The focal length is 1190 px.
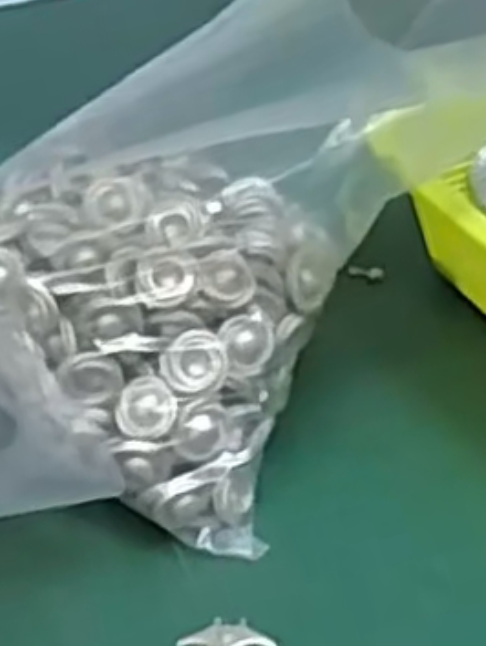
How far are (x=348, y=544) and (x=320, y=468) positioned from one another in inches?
1.56

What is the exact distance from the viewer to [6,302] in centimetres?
41.4

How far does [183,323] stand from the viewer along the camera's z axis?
41.1 centimetres

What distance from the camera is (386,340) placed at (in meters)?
0.501

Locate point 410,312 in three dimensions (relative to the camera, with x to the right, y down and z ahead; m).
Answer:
(0.072, -0.004, 0.515)

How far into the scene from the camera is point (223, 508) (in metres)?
0.422

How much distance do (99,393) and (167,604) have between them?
0.077 m

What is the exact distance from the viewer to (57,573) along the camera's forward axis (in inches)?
16.55

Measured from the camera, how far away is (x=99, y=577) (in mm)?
417

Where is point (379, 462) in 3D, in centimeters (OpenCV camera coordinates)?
(5.2, 5.3, 44.8)

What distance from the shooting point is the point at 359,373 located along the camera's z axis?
0.486m

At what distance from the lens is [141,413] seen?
0.407 metres

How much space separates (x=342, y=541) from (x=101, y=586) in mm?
87

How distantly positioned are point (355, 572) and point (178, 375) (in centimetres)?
9.2

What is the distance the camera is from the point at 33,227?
0.427 meters

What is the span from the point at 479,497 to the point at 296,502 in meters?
0.067

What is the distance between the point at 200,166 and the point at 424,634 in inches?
8.25

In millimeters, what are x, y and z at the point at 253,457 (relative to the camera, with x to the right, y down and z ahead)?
(4, 49, 431)
